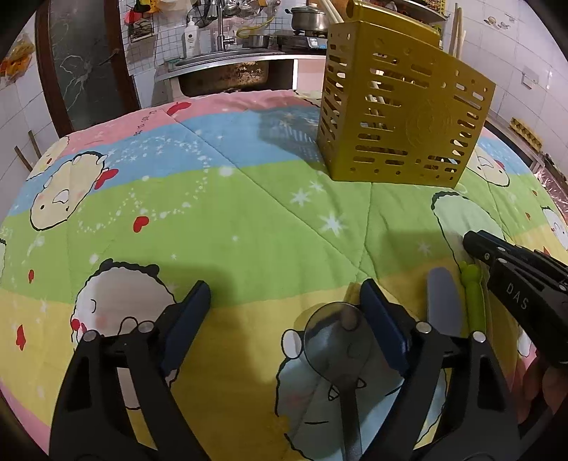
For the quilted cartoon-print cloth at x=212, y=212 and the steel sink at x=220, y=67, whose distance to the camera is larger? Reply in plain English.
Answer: The steel sink is further away.
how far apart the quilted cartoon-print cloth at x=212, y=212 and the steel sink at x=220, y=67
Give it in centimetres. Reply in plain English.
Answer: My estimate is 90.9 cm.
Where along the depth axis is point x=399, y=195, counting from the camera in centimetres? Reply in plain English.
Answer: About 16.5 cm.
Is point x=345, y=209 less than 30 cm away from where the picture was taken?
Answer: yes
